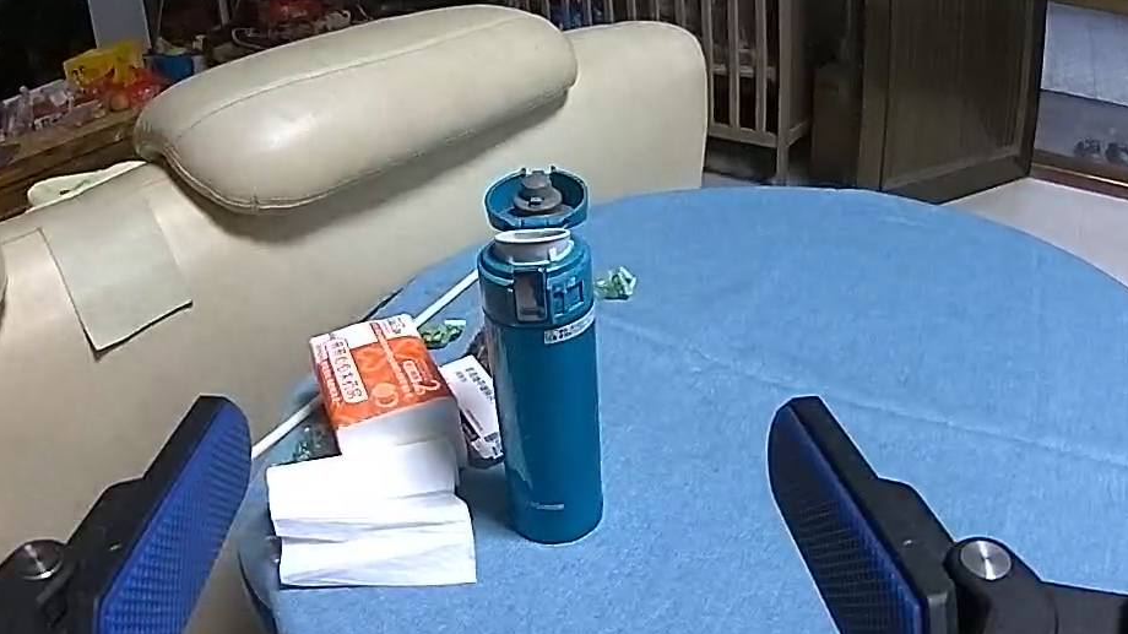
Input: Would the blue flask go between two walls 40 millimeters apart?
(1) Yes
(2) No
Output: (2)
Input: From the camera, how far is the blue flask?
(1) 676 millimeters
(2) 380 millimeters
(3) 213 millimeters
Output: (2)
